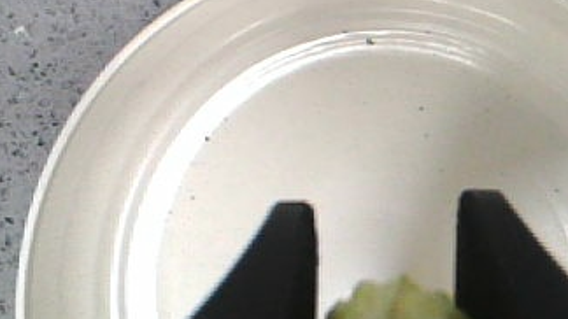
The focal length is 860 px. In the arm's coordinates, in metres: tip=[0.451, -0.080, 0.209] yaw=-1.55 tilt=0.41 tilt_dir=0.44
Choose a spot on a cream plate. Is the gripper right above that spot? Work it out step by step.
Cream plate: pixel (360, 81)
Going straight down, the gripper lands at: (385, 254)
Offset right in the image ~ -0.027 m
Offset up in the image ~ 0.018 m
Image right, in the arm's axes = (cos(yaw), sin(yaw)) = (cos(-1.55), sin(-1.55)) = (0.021, -1.000)
Image up, in the arm's axes = (-sin(yaw), cos(yaw)) = (1.000, 0.021)
Move = offset right * image right + offset up * image up = -0.027 * (0.021, -1.000) + 0.018 * (1.000, 0.021) = (0.017, 0.027) m
New position = tip + move = (0.451, -0.080) + (0.017, 0.027) = (0.468, -0.053) m
Length of the move = sqrt(0.017**2 + 0.027**2) = 0.032 m
Lined up (within 0.02 m)? 0.032 >= 0.02, so no
